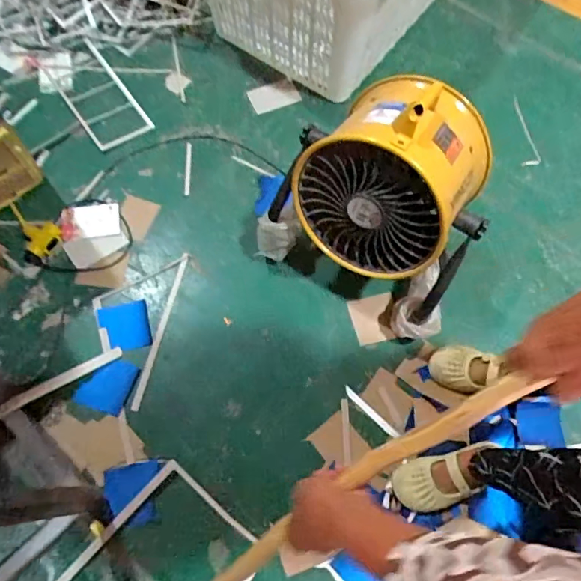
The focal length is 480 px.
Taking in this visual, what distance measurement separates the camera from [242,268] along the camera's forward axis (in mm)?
1171

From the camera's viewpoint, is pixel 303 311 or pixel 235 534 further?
pixel 303 311

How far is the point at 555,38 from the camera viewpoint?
154.1 centimetres

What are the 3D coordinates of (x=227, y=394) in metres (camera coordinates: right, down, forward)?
(-0.142, 0.236, 1.085)

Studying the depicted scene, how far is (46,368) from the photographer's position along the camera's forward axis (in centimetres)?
107.9

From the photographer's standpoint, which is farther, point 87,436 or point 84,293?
point 84,293

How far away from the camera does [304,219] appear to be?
3.456ft

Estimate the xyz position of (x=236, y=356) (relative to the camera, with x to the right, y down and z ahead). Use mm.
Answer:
(-124, 152, 1113)

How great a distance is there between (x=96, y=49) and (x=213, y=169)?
0.55 metres

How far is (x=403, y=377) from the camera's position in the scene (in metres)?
1.11

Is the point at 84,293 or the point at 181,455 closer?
the point at 181,455

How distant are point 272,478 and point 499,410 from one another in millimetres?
508

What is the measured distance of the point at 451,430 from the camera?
1.04 meters

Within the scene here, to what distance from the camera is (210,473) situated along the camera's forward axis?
101.1cm

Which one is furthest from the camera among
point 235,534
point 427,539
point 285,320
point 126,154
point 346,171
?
point 126,154

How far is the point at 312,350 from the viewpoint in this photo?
3.687 ft

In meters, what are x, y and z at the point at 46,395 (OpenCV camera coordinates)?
(-0.531, 0.229, 1.045)

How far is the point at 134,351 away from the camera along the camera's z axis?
3.668 ft

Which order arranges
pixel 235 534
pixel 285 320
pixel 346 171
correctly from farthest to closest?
pixel 285 320 > pixel 235 534 > pixel 346 171

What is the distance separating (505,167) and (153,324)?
1.02m

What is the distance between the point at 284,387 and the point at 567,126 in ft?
3.71

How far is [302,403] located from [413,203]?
50.1cm

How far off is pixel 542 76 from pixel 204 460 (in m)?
1.46
